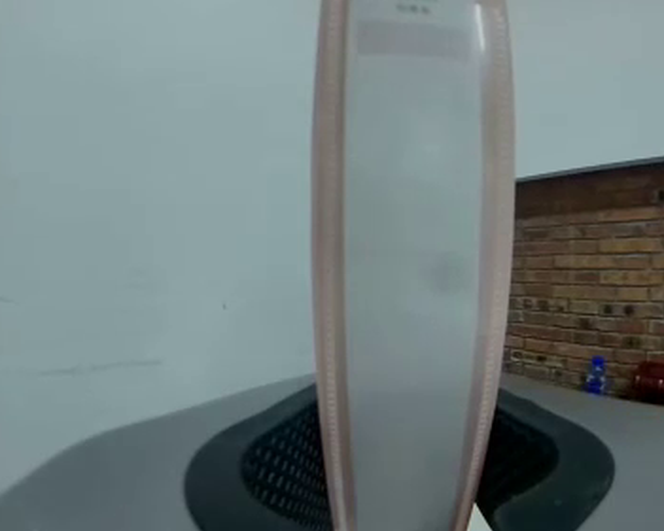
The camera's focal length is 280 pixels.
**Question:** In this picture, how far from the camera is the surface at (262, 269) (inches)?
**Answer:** The camera is 28.6 inches from the surface at (262, 269).

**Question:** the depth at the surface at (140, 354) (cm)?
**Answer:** I'd estimate 57.2 centimeters.

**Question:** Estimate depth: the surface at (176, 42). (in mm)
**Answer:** Depth: 539 millimeters.

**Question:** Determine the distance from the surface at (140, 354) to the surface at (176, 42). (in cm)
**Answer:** Close to 70.4 centimeters.

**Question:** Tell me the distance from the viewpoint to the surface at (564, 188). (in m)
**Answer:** Somewhere near 0.806 meters.

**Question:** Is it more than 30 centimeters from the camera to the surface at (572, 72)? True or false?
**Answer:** true

